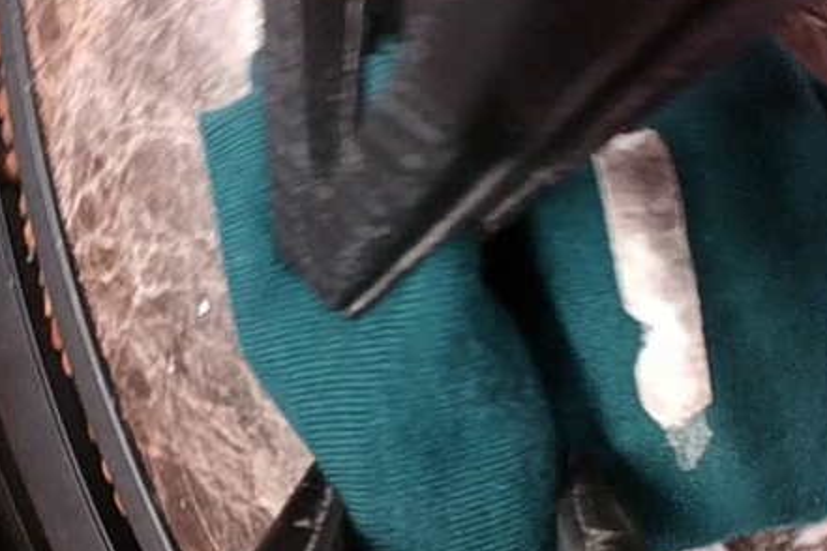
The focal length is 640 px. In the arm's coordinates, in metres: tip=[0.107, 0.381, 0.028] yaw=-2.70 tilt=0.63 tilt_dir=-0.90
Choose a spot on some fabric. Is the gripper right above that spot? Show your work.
Fabric: at (441, 403)
Spot straight below the gripper: (454, 474)
Gap right in the picture ≈ 0.001 m
Gap up in the picture ≈ 0.013 m
Picture right, in the arm's axes = (cos(yaw), sin(yaw)) = (cos(-2.70), sin(-2.70)) = (-0.904, -0.427)
Picture up, in the arm's axes = (-sin(yaw), cos(yaw)) = (0.427, -0.904)
Move = gap right * picture right + gap up * picture up = 0.001 * (-0.904, -0.427) + 0.013 * (0.427, -0.904) = (0.005, -0.012) m
Target = tip + move = (0.107, 0.381) + (0.005, -0.012) = (0.112, 0.369) m
Length of the move = sqrt(0.005^2 + (-0.012)^2) = 0.013 m
Lined up (within 0.02 m)? 0.013 < 0.02, so yes
